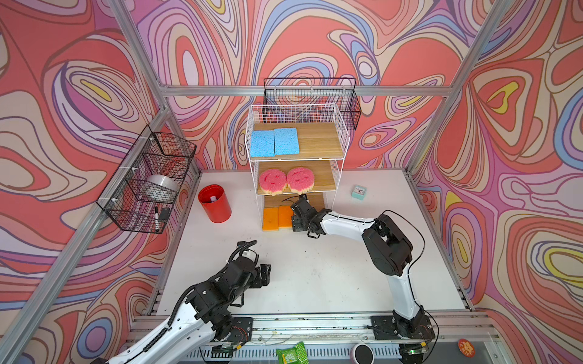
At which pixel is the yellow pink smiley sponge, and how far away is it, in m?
(300, 180), 0.806 m
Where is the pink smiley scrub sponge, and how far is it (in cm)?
(272, 180), 80.6 cm
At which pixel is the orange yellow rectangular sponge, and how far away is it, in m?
(270, 216), 1.004 m
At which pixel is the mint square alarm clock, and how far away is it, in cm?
(358, 191), 112.2 cm
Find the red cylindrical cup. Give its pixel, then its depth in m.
(213, 197), 1.005 m
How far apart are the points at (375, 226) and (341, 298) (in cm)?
38.6
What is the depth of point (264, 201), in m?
1.072
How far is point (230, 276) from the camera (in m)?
0.572
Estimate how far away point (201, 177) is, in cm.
121.3
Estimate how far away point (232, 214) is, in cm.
105.4
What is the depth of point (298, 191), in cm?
79.4
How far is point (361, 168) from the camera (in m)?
1.282
